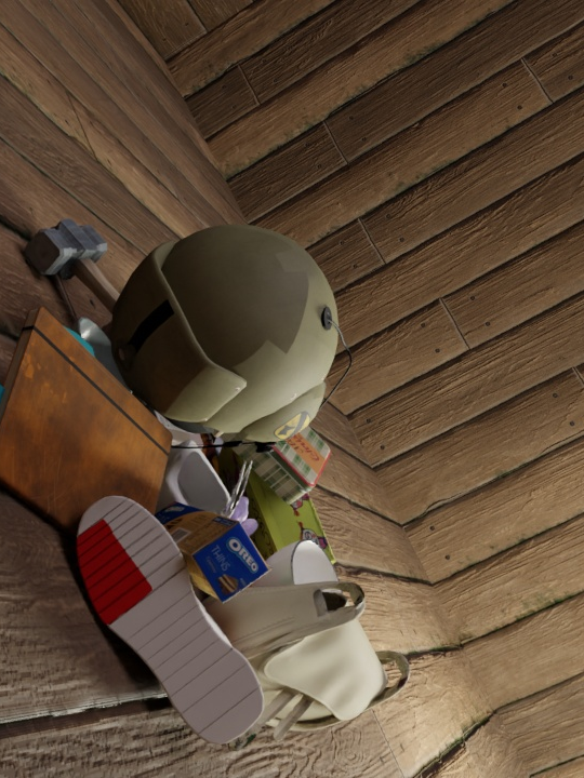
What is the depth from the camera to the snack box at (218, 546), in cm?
95.5
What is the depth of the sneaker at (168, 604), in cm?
90.4
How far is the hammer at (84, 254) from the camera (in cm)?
119.0
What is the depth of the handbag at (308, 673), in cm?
102.0
